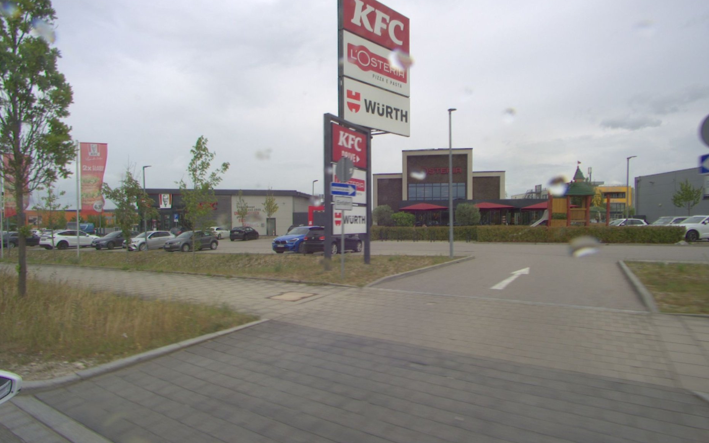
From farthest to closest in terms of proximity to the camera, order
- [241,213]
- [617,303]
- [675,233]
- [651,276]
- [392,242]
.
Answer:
[241,213]
[392,242]
[675,233]
[651,276]
[617,303]

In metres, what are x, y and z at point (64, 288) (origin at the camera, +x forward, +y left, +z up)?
(7.93, 6.16, -1.38)

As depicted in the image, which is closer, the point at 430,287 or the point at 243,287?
the point at 430,287

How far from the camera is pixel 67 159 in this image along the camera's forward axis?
7802 mm

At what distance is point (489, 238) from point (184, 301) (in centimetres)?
2341

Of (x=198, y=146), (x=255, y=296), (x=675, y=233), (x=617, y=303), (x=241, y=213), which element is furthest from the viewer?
(x=241, y=213)

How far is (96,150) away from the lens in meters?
21.5

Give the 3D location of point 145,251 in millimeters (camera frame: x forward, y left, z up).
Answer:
(26392, 14747, -2050)

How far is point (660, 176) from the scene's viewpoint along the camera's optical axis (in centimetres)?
4615

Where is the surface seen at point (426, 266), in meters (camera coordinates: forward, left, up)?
(12.69, -2.44, -1.46)

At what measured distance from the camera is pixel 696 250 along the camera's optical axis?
18723mm

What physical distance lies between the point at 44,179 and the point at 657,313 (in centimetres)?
1102

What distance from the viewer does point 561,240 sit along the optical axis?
1060 inches

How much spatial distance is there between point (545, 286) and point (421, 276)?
9.87 feet

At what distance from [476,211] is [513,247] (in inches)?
299

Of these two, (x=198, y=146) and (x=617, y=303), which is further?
(x=198, y=146)

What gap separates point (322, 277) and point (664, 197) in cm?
5273

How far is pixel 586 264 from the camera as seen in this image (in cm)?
1280

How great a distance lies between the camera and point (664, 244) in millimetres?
23035

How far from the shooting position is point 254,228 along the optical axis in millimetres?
50483

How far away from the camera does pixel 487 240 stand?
88.3 feet

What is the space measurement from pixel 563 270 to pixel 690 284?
3371 millimetres
